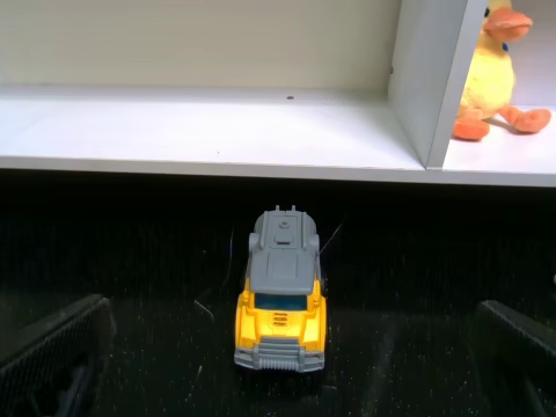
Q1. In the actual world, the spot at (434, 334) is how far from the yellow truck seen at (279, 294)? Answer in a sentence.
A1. Measured in 3D, the distance from the spot at (434, 334) to the yellow truck seen at (279, 294) is 13.1 cm.

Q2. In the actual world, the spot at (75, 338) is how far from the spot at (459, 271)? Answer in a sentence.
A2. Measured in 3D, the distance from the spot at (75, 338) to the spot at (459, 271) is 33.1 cm.

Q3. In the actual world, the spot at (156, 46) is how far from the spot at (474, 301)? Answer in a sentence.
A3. Measured in 3D, the distance from the spot at (156, 46) to the spot at (474, 301) is 42.5 cm.

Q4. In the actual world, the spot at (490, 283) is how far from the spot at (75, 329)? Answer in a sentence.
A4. Measured in 3D, the distance from the spot at (490, 283) to the spot at (75, 329) is 33.6 cm.

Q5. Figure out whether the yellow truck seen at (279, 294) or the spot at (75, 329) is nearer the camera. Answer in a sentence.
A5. Of the spot at (75, 329) and the yellow truck seen at (279, 294), nearest the camera position is the spot at (75, 329).

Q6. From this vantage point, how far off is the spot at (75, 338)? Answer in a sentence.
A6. The distance from the camera to the spot at (75, 338) is 8.2 cm.

